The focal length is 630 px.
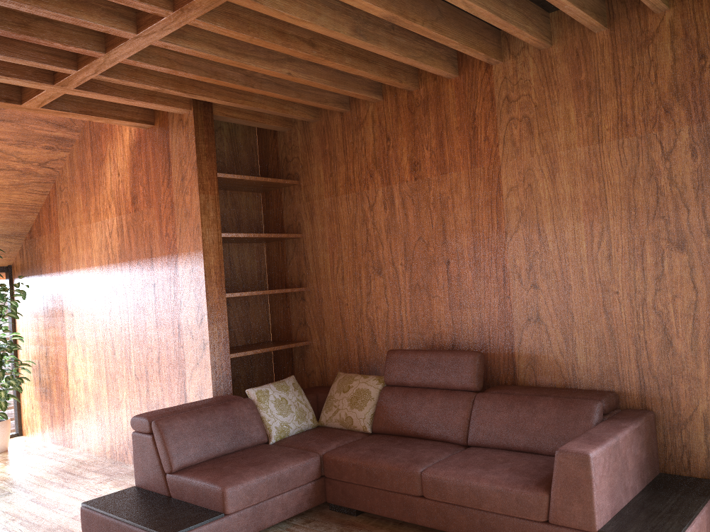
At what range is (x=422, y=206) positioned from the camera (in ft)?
12.3

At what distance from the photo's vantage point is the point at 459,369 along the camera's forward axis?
3.33 metres

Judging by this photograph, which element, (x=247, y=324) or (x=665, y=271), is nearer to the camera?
(x=665, y=271)

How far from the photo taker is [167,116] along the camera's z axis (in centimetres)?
403

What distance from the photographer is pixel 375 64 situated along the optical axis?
345cm

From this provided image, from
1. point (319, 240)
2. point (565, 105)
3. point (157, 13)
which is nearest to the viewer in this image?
point (157, 13)

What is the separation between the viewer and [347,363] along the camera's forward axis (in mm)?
4196

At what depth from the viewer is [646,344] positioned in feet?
9.59

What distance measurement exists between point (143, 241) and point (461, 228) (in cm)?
215

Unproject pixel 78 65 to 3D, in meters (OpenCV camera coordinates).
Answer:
(-1.34, -0.97, 3.06)

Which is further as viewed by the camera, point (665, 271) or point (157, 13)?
point (665, 271)

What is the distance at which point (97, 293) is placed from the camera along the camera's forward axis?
4.73 m

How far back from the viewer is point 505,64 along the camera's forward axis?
3364 millimetres

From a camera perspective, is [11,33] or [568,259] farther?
[568,259]

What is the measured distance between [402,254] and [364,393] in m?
0.88

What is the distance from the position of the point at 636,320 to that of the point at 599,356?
0.85ft

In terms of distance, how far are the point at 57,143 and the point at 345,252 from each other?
2446 millimetres

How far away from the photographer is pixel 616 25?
2.97m

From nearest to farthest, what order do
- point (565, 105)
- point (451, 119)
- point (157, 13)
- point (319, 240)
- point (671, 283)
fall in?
point (157, 13)
point (671, 283)
point (565, 105)
point (451, 119)
point (319, 240)

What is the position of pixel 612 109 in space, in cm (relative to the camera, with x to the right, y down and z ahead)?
(124, -75, 299)

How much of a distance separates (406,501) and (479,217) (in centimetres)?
155

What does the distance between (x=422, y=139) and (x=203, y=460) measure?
2173 mm

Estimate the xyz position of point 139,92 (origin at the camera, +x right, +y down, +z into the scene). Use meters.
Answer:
(-1.23, -0.99, 3.60)
